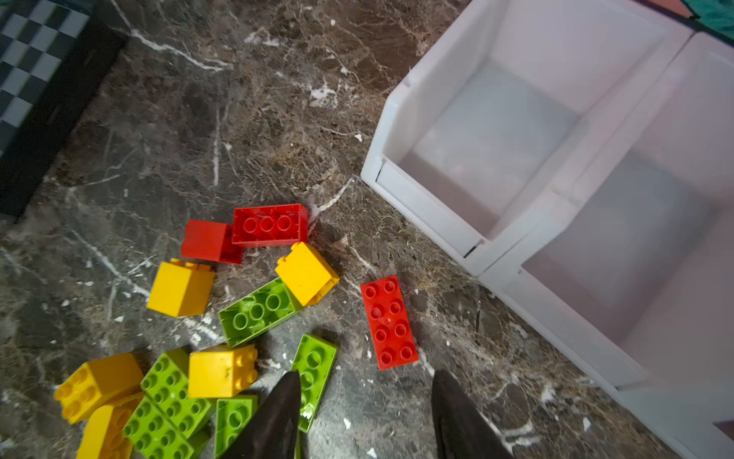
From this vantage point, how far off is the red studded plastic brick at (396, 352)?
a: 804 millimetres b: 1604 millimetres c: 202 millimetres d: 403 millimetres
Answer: c
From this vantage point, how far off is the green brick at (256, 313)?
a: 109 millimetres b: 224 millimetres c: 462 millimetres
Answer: b
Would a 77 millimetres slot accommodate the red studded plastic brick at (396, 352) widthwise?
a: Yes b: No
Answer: a
